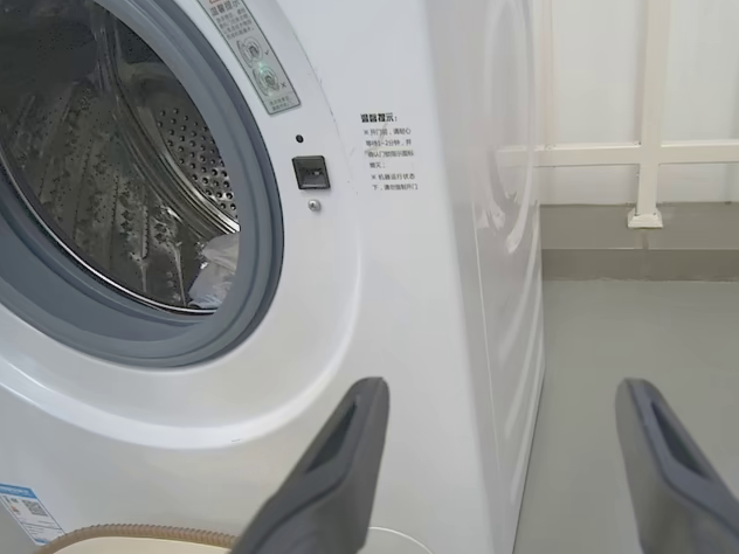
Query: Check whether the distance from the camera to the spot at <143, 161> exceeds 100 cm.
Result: No.
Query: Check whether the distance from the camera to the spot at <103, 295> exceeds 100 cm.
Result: No.
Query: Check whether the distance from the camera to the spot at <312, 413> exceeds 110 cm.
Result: No.
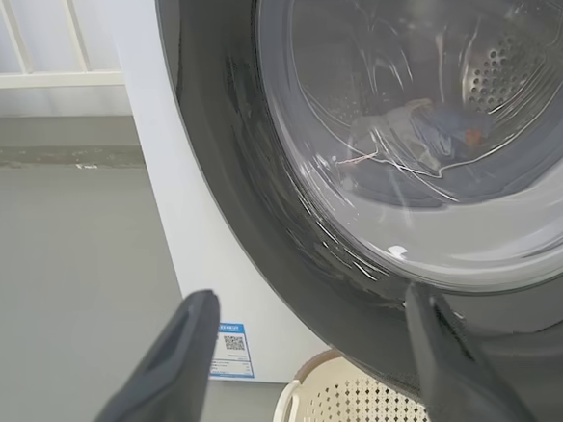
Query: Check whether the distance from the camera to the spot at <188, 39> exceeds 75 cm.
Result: No.
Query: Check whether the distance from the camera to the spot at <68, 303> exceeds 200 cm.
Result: No.
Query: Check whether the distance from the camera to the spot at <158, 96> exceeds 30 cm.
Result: Yes.
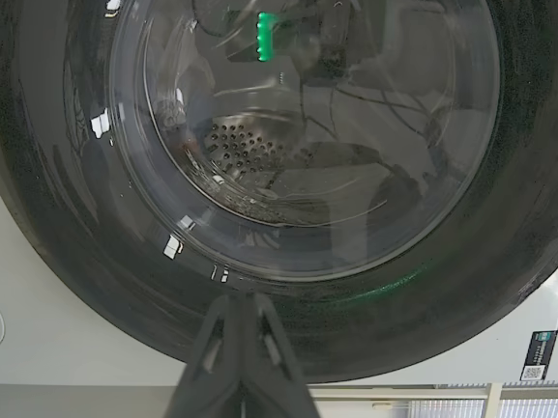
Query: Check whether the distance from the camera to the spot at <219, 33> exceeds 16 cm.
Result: Yes.
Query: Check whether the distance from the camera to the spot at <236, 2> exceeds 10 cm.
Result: Yes.
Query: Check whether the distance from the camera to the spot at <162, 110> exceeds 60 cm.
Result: No.
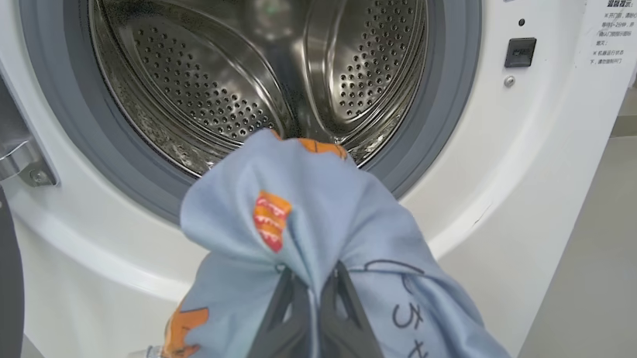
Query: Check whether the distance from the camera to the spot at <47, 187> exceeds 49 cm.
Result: No.
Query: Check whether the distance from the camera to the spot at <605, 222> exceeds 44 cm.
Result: Yes.
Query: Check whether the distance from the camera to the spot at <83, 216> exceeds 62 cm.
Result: No.
